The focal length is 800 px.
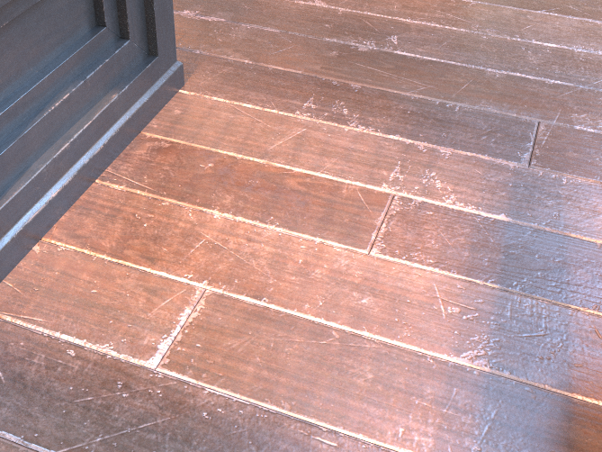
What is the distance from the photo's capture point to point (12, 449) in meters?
1.90

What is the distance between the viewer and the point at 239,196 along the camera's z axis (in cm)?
266

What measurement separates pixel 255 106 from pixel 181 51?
549mm

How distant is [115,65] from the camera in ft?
8.99

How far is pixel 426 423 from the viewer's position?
2.01 meters

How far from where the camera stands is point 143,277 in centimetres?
235

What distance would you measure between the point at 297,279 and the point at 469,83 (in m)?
1.36

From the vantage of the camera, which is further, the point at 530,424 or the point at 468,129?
the point at 468,129

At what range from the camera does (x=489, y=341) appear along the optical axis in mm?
2217

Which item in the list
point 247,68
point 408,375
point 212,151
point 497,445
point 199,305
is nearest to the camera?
point 497,445

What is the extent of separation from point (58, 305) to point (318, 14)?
6.75ft

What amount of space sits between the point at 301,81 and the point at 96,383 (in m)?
1.64

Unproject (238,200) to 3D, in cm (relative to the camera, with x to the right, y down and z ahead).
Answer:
(-21, -9, 264)

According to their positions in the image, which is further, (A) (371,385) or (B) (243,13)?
(B) (243,13)

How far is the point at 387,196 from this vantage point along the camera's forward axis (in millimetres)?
2686

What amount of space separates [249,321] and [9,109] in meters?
0.94

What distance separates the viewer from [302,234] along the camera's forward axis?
252 centimetres

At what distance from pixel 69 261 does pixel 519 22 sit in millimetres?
2398

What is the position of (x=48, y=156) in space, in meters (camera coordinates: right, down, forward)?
(-0.79, -0.22, 2.45)

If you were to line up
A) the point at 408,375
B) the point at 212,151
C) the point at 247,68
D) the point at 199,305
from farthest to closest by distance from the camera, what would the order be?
the point at 247,68, the point at 212,151, the point at 199,305, the point at 408,375

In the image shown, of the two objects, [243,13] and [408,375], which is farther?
[243,13]

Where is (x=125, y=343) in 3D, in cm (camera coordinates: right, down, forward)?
(-48, 32, 216)

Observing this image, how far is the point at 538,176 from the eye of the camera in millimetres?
2799
